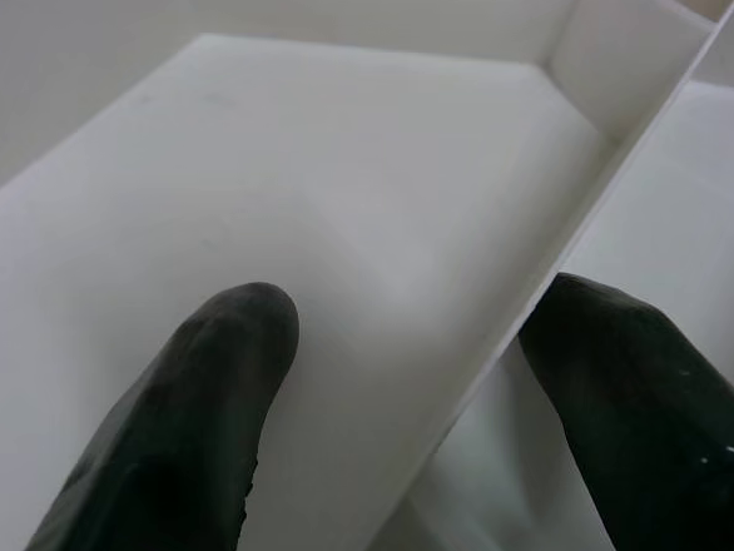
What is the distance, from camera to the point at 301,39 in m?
0.18

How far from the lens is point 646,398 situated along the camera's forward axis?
6.3cm

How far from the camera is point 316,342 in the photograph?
11.3 centimetres

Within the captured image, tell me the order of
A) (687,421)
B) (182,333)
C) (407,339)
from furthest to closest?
(407,339), (182,333), (687,421)

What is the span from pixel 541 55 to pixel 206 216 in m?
0.11

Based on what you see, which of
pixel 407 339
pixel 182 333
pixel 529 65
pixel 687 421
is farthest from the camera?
pixel 529 65

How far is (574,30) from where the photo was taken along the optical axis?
0.14 meters

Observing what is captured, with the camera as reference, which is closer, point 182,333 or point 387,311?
point 182,333

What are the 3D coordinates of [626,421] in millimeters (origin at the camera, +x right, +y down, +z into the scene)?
(33, 19, 66)

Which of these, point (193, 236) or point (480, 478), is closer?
point (480, 478)

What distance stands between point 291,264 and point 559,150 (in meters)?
0.08

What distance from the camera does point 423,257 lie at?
124 mm

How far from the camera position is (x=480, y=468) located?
0.09 metres

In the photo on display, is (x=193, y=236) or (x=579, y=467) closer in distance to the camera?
(x=579, y=467)

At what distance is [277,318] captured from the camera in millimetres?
83

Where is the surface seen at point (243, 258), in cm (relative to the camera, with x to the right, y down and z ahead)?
(-3.1, -0.4, 12.8)

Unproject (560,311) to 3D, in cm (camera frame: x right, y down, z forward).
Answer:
(3.1, 0.6, 8.2)

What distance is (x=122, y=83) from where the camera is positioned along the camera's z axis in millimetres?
173

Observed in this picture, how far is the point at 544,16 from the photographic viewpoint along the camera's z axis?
0.465 feet

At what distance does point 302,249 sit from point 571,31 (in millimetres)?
95
